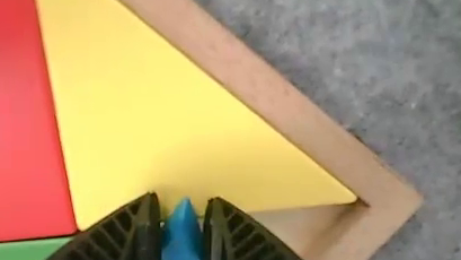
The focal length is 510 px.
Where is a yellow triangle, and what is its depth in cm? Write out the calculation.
Position in the image: (148, 123)
Edges: (74, 207), (191, 63)
Span in pixels = √((191 - 74)² + (207 - 63)²) = 186 px
Actual span ≈ 4.8 cm
Distance = focal length · actual span / span in pixels = 510 · 4.8 / 186 = 13.2 cm
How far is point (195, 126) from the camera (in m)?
0.125
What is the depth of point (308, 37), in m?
0.124
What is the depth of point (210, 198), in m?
0.130
